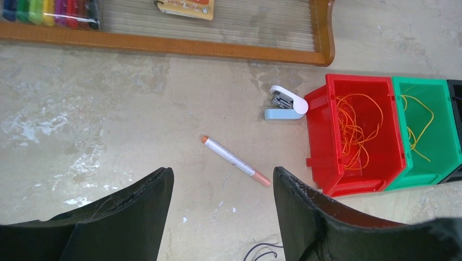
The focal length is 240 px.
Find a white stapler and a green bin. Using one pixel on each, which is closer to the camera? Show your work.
White stapler: pixel (292, 104), depth ≈ 37.1 cm
Green bin: pixel (424, 172), depth ≈ 42.0 cm
Comparison: 37.1 < 42.0
Answer: white stapler
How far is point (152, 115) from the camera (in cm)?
33.1
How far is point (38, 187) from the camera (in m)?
0.282
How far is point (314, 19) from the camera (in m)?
0.423
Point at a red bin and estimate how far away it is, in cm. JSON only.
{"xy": [324, 161], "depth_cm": 34.0}
